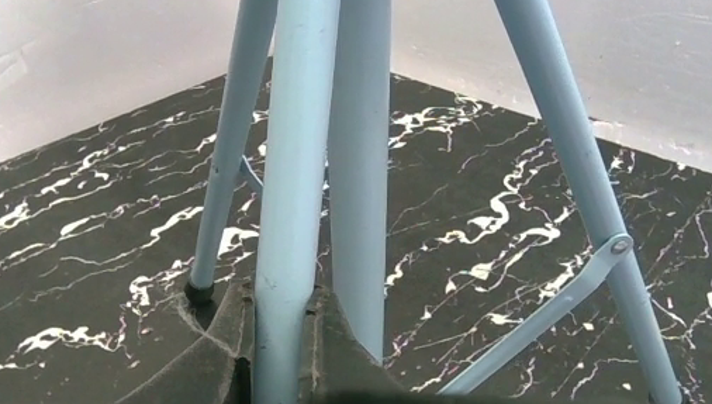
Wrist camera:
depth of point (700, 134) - 58 centimetres
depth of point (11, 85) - 57 centimetres
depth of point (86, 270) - 43 centimetres
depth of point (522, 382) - 36 centimetres
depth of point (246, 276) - 43 centimetres
